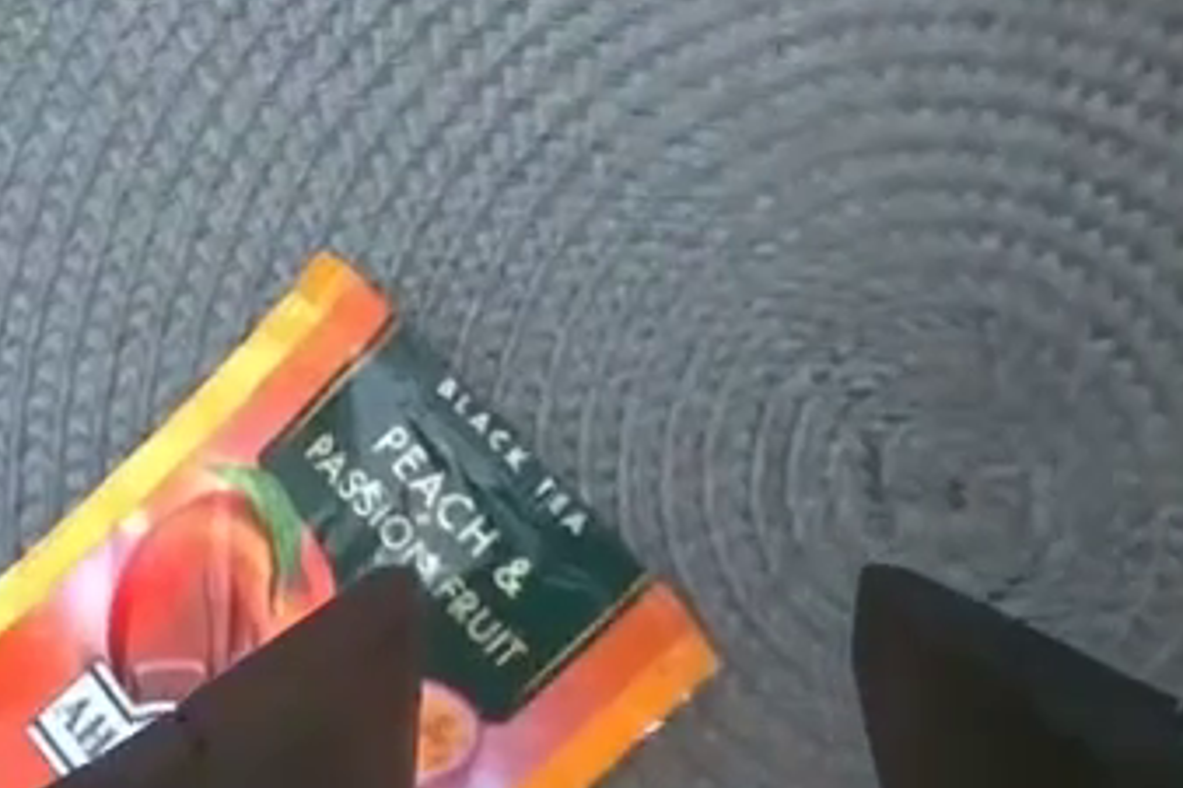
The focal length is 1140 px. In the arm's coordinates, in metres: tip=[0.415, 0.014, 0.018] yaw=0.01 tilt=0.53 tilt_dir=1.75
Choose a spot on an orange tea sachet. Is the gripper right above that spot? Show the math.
Orange tea sachet: pixel (330, 467)
Spot straight below the gripper: (654, 613)
Error right in the picture: about -0.038 m
Error up in the picture: about 0.016 m
Picture right, in the arm's axes = (cos(yaw), sin(yaw)) = (cos(0.01), sin(0.01)) = (1.000, 0.010)
Picture up, in the arm's axes = (-sin(yaw), cos(yaw)) = (-0.010, 1.000)
Move = error right * picture right + error up * picture up = -0.038 * (1.000, 0.010) + 0.016 * (-0.010, 1.000) = (-0.038, 0.016) m
New position = tip + move = (0.415, 0.014) + (-0.038, 0.016) = (0.377, 0.030) m
Length of the move = sqrt((-0.038)^2 + 0.016^2) = 0.041 m
Lined up (within 0.02 m)? 0.041 >= 0.02, so no
